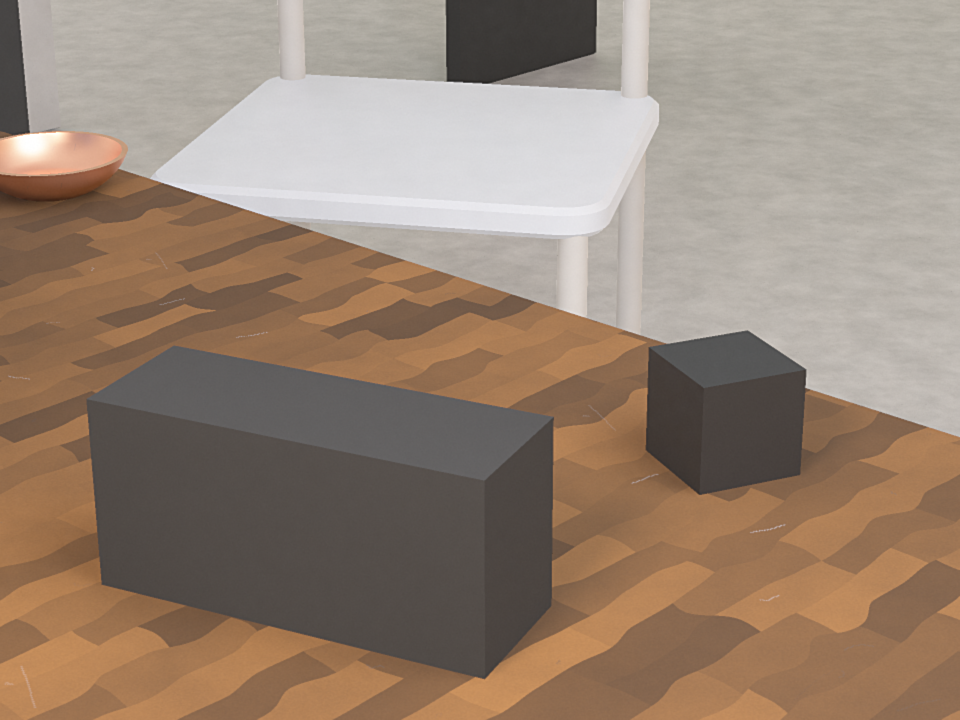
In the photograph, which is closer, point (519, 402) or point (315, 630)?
point (315, 630)

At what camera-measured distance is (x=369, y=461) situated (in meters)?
0.588

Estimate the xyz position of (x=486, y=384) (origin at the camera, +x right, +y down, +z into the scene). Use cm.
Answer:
(0.3, 0.9, 79.8)

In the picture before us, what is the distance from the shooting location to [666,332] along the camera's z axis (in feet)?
9.248

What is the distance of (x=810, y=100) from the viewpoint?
3.918 meters

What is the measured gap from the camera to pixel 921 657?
0.608 m

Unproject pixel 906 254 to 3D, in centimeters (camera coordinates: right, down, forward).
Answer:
(64.2, -15.9, 311.0)

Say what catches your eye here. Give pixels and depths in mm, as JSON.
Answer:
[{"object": "bowl", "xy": [57, 159], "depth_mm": 1050}]

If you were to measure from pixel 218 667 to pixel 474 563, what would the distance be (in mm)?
84

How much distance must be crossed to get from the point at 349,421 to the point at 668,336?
221.5 centimetres

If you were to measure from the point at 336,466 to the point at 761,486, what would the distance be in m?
0.184

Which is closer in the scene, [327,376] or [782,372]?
[327,376]

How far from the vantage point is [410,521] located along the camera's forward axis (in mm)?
589

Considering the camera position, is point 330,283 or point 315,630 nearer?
point 315,630

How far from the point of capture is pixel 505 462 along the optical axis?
0.585 meters

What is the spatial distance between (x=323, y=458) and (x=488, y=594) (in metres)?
0.061

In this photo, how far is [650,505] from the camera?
0.701 m

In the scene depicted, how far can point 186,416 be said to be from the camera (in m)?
0.614
